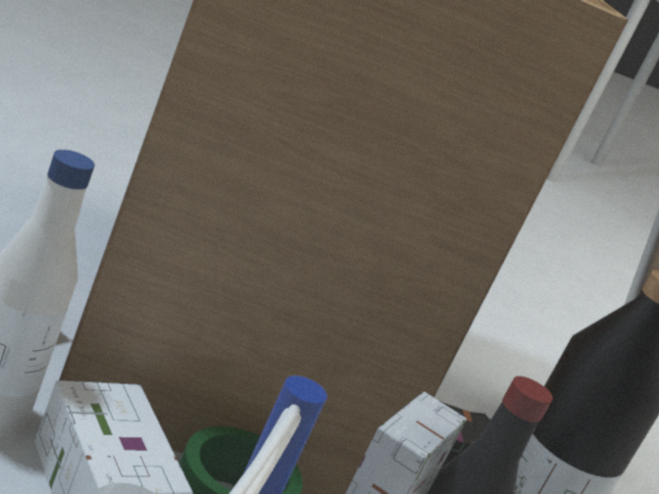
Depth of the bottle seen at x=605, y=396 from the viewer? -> ~78.8 cm
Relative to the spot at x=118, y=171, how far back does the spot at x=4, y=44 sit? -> ~26.9 cm
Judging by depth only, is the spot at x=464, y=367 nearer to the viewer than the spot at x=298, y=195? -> no
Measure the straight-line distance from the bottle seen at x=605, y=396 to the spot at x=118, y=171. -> ~80.0 cm
